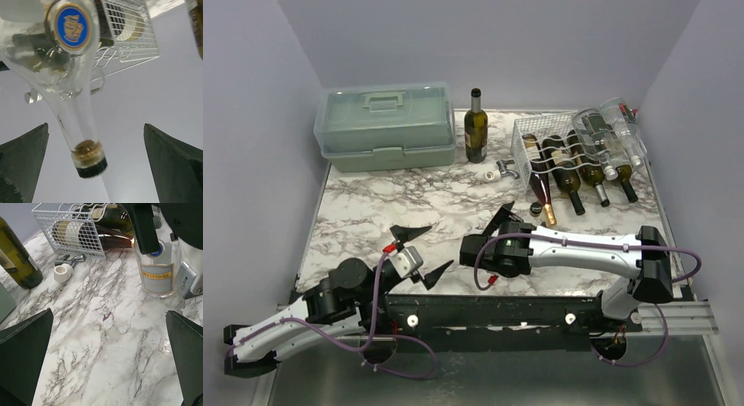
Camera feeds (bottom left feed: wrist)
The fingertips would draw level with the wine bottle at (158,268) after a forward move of 7 in.
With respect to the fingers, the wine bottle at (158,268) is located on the right.
